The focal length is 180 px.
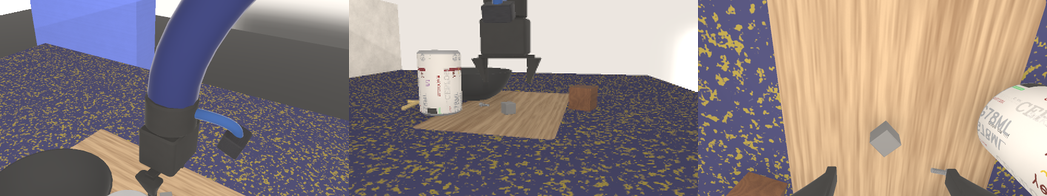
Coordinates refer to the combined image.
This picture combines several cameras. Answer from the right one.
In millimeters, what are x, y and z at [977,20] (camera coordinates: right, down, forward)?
(82, -60, 138)

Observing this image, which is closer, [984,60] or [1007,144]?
[1007,144]

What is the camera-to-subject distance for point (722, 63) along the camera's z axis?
6.04 inches

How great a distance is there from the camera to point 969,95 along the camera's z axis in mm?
158

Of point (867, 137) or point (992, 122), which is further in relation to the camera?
point (867, 137)

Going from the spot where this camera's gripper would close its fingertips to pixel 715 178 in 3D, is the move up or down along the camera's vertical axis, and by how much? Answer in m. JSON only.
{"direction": "down", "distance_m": 0.038}

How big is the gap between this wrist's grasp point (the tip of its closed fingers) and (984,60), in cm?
12.0

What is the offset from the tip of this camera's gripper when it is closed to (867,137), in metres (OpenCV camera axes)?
(-0.018, -0.012, 0.055)

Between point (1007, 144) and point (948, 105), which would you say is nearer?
point (1007, 144)

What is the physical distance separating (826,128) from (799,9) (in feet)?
0.345

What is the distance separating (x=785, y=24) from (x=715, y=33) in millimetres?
60

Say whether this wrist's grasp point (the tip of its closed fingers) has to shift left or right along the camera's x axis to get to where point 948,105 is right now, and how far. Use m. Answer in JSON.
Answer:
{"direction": "right", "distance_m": 0.057}

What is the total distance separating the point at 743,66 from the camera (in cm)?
15.4

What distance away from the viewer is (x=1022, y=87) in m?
0.142

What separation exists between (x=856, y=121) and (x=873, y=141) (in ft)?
0.091

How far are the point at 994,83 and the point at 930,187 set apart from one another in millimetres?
124

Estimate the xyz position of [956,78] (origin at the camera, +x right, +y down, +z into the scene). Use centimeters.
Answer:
(7.3, -1.7, 15.3)

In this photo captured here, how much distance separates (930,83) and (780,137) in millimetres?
153

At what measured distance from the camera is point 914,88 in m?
0.157

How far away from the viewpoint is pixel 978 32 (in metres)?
0.141

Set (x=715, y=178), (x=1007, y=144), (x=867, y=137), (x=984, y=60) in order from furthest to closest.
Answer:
(x=715, y=178) → (x=867, y=137) → (x=984, y=60) → (x=1007, y=144)

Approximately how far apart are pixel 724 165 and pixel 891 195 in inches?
7.23

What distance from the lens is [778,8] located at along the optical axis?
5.43 inches

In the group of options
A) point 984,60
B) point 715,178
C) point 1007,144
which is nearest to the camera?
point 1007,144

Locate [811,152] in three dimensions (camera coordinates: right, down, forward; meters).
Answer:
(-0.062, 0.056, 0.181)

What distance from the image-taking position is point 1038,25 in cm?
13.8

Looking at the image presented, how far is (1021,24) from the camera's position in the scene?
0.138 meters
